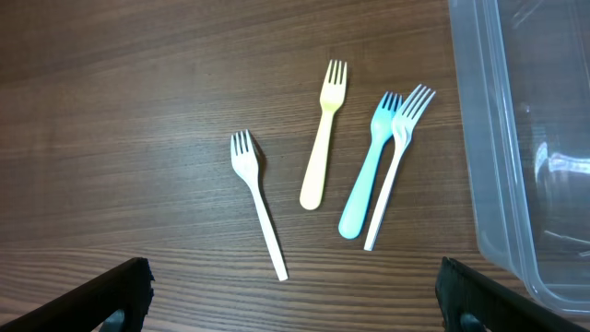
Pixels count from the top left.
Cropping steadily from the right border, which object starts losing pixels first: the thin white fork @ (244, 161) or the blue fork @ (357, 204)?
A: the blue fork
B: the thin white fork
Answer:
A: the blue fork
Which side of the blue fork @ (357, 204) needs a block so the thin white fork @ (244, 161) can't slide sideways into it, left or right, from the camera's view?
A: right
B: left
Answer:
B: left
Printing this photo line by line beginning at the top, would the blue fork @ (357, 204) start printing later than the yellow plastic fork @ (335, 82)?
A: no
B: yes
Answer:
B: yes
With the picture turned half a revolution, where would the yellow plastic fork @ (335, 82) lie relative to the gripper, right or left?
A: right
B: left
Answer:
B: left
